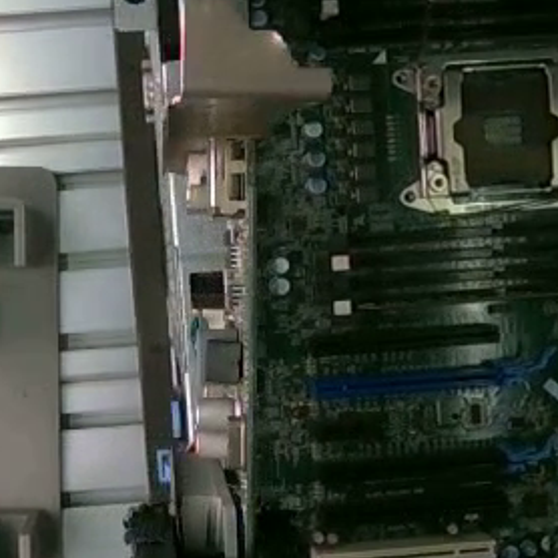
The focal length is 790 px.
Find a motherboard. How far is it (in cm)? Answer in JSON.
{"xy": [520, 271], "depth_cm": 37.6}
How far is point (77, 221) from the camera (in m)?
0.39
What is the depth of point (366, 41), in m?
0.37
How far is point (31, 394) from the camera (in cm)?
39.2
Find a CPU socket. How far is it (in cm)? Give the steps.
Location: (506, 115)
Opposite edges: (496, 53), (507, 209)
Apparent span = √((507 - 496)² + (209 - 53)²) = 156 px
Actual span ≈ 7.4 cm
Distance = focal length · actual span / apparent span = 790 · 7.4 / 156 = 37.5 cm
